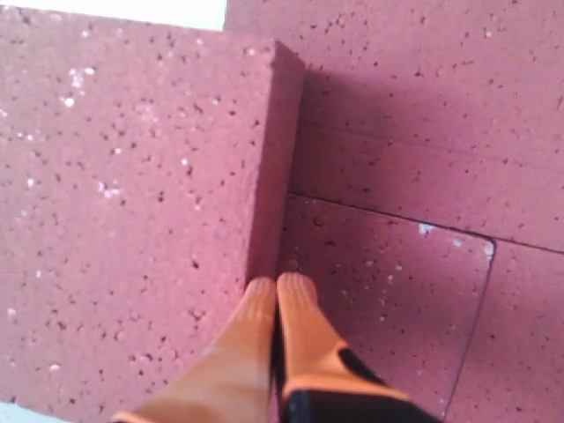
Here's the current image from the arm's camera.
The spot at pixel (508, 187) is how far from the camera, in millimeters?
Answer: 153 mm
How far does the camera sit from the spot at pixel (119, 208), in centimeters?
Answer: 12.4 cm
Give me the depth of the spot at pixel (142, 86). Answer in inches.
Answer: 4.7 in
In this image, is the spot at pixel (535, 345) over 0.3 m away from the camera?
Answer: nope
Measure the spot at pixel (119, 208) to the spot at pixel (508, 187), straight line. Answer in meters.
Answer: 0.129 m
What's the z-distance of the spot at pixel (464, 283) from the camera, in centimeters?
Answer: 16.0 cm
